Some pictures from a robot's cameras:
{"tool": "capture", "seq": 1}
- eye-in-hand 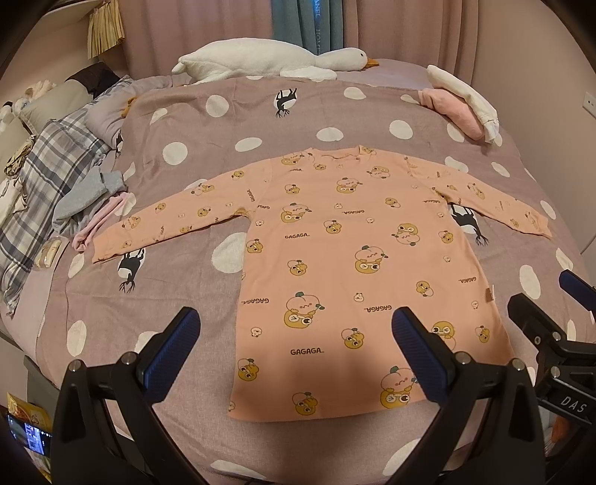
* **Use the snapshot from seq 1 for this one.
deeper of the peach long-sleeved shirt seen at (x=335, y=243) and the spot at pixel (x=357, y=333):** the peach long-sleeved shirt seen at (x=335, y=243)
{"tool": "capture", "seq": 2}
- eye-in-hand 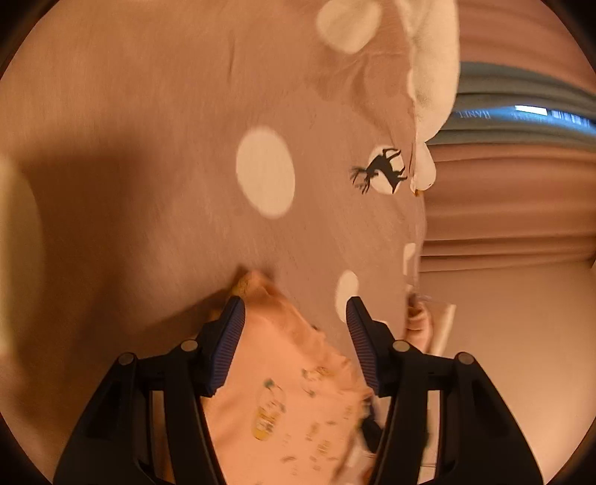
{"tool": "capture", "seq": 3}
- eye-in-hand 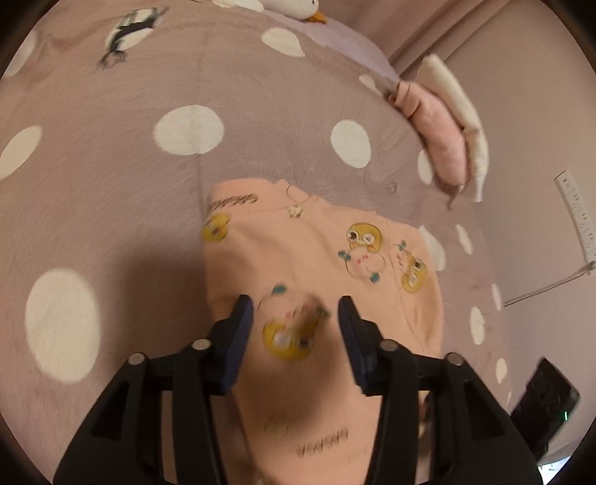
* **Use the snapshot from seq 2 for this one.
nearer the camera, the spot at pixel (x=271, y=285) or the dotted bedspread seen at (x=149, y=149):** the dotted bedspread seen at (x=149, y=149)
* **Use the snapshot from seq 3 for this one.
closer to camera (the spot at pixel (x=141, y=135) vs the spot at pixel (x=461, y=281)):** the spot at pixel (x=141, y=135)
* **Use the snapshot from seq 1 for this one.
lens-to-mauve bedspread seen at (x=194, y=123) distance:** 511 millimeters
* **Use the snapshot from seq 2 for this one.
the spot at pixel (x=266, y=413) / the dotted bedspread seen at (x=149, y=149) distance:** 199 millimeters
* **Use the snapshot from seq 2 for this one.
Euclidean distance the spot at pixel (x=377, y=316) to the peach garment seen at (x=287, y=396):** 270 millimeters
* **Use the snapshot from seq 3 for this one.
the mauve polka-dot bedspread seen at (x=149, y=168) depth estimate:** 142 millimeters
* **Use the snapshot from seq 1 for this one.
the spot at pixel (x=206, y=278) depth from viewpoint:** 292 millimeters
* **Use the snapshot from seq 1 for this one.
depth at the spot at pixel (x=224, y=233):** 342 millimeters
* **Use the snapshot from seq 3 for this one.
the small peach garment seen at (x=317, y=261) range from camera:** 151 millimeters
